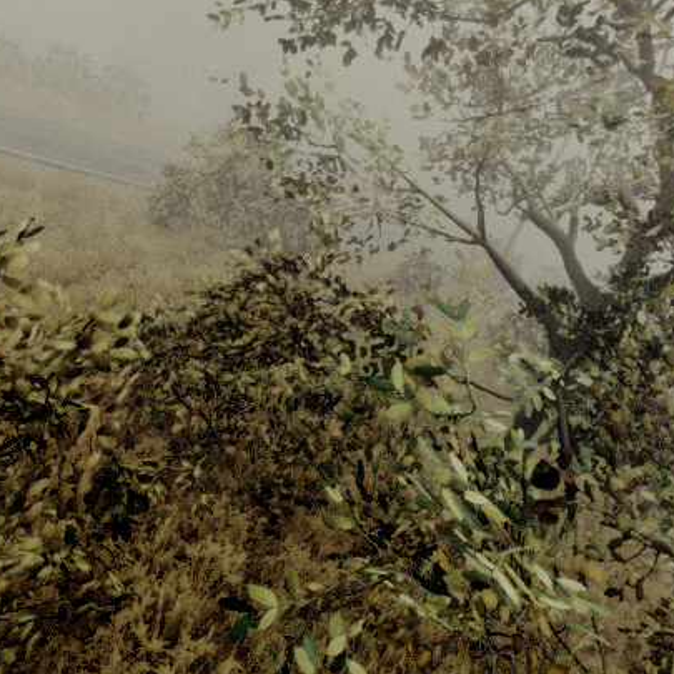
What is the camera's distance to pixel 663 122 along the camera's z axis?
554 cm

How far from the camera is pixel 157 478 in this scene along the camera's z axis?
674 centimetres

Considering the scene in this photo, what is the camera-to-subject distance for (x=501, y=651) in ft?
8.39

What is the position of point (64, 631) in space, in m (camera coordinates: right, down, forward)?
(-1.77, 1.92, 4.07)

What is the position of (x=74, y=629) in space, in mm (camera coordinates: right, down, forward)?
(-1730, 1934, 4114)

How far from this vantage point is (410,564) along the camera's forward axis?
3645mm

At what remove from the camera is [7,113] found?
18.7 meters

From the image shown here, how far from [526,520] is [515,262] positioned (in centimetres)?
2429

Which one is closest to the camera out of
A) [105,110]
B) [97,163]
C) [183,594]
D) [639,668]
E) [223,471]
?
[639,668]

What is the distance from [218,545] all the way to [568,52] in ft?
19.1

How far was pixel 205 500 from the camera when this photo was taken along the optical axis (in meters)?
5.62

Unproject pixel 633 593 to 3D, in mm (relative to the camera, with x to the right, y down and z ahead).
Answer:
(4339, 3687, 7721)

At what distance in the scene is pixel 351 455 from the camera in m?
8.39

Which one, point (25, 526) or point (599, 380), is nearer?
point (25, 526)

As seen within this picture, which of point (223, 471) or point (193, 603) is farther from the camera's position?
point (223, 471)

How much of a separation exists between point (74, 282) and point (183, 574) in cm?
677

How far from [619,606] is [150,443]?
6.19 meters

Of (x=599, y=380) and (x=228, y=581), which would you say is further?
(x=228, y=581)

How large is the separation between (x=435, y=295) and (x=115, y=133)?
944 inches

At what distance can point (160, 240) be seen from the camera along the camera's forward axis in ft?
44.4

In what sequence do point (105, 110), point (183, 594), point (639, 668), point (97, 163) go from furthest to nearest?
1. point (105, 110)
2. point (97, 163)
3. point (183, 594)
4. point (639, 668)

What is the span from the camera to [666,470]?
13.6 feet

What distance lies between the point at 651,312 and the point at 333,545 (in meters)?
4.46
